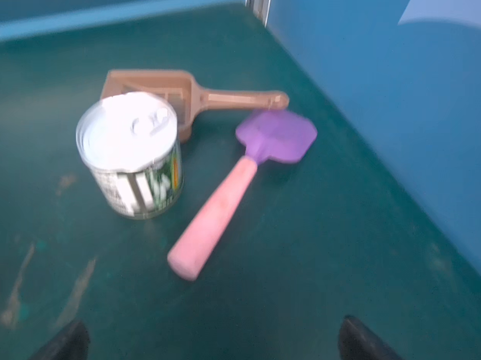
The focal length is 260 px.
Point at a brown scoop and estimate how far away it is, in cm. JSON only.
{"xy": [175, 85], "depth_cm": 30.1}
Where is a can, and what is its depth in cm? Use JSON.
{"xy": [126, 129], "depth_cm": 20.3}
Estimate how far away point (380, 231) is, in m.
0.23
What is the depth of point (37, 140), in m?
0.28
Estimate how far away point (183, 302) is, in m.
0.19
